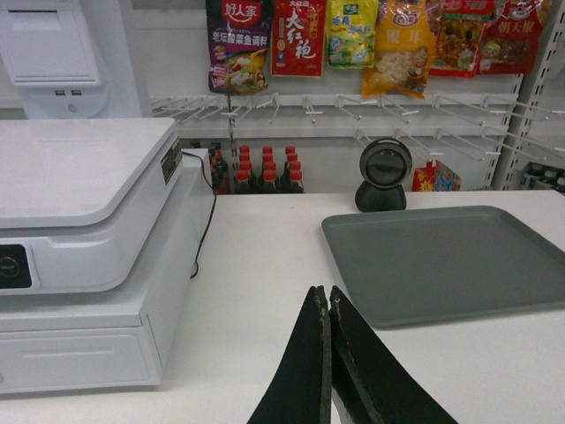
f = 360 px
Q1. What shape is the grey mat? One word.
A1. Rectangular

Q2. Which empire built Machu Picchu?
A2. The Inca Empire built Machu Picchu.

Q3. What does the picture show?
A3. A gripper points over a white checkout counter with a grey mat, a white register-like machine, a small black device, and racks of packaged food and bottles behind.

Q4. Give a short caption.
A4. A robot gripper reaches over a store's checkout counter.

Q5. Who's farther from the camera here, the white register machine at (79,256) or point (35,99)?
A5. point (35,99)

